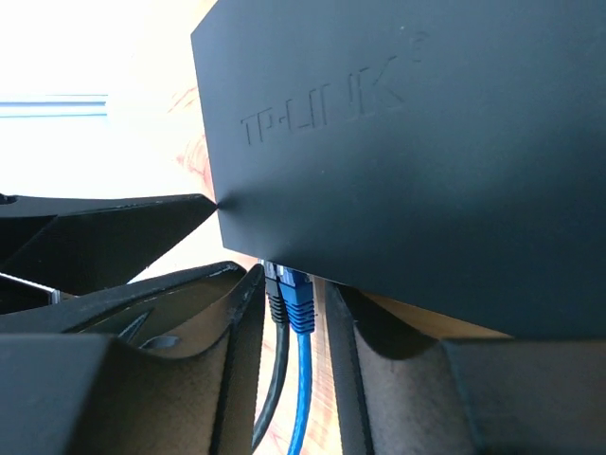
What lateral offset separates the black plug at 274,299 from the gripper's fingertips? Reply in plain English.
Maybe 1.0 cm left.
Is the blue plug at 298,304 left or right of the gripper, and by how much? Reply in plain English.
0.1 cm right, approximately.
Depth estimate for the black plug at 274,299, please. Reply in plain English.
The depth is 15.9 cm.
